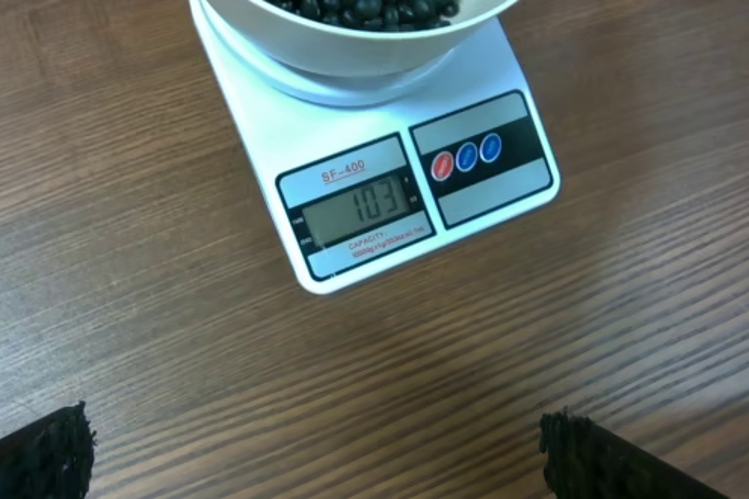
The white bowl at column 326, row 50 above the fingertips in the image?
Yes.
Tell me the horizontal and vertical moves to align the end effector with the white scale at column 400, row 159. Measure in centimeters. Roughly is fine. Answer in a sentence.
The sideways and vertical offset from the gripper's axis to the white scale at column 400, row 159 is 4 centimetres right and 1 centimetre up.
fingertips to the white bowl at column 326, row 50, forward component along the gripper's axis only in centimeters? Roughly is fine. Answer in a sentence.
Depth-wise, along the approach, the white bowl at column 326, row 50 lies in front of the fingers by 12 centimetres.
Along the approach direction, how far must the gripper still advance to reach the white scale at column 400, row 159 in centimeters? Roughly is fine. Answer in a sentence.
Along where the gripper points, the separation between its tips and the white scale at column 400, row 159 is 17 centimetres.
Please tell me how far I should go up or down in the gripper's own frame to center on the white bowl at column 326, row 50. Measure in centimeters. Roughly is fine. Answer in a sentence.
The up/down offset of the white bowl at column 326, row 50 from the tool axis, in the gripper frame, is 6 centimetres up.
